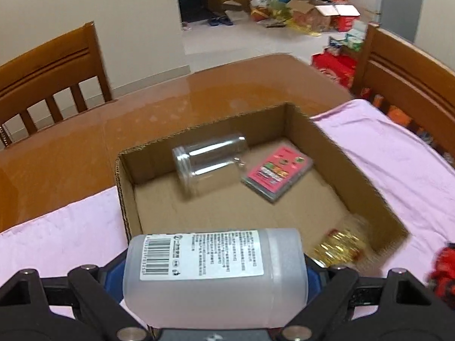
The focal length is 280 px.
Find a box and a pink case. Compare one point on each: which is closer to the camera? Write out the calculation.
Box: at (336, 165), depth: about 32.2 cm
Pink case: at (278, 172), depth: about 35.5 cm
Compare the depths: 32.2 < 35.5
Closer: box
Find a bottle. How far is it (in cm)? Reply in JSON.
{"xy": [214, 277], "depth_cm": 10.0}
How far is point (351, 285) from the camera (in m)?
0.082
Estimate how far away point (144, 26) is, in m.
1.731
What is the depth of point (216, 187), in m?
0.363
